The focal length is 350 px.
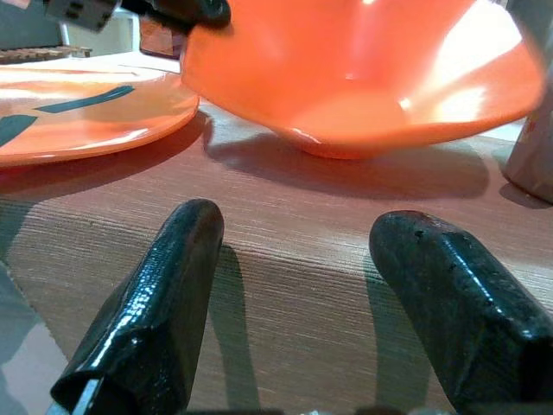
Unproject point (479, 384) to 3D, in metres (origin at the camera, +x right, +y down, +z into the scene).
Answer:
(0.035, 0.031, 0.061)

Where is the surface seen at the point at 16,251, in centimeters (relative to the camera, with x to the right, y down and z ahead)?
(-10.9, 1.9, 14.0)

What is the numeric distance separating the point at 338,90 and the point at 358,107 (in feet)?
0.08

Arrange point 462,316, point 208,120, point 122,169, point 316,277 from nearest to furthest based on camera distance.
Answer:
point 462,316, point 316,277, point 122,169, point 208,120

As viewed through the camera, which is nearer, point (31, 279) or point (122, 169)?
point (31, 279)

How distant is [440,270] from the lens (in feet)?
0.23

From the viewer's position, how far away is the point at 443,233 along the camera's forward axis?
0.07m

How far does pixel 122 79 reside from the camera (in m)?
0.31

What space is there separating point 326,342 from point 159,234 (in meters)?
0.08

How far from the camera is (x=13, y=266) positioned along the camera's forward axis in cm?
14.5

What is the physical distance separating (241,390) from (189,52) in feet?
0.59

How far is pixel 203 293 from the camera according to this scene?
0.269 feet

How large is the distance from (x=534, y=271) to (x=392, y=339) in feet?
0.18

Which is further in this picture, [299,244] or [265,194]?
[265,194]

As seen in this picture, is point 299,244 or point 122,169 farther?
point 122,169

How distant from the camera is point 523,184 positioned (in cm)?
17.8

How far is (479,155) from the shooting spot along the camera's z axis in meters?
0.23

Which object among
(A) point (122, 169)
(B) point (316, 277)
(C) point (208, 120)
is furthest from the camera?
(C) point (208, 120)

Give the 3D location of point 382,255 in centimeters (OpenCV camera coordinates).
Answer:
(2.9, 1.5, 10.0)

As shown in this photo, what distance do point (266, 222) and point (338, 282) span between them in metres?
0.04

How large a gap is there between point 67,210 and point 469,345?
5.43 inches

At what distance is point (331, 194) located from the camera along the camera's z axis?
163 mm

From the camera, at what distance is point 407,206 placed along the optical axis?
0.16 meters
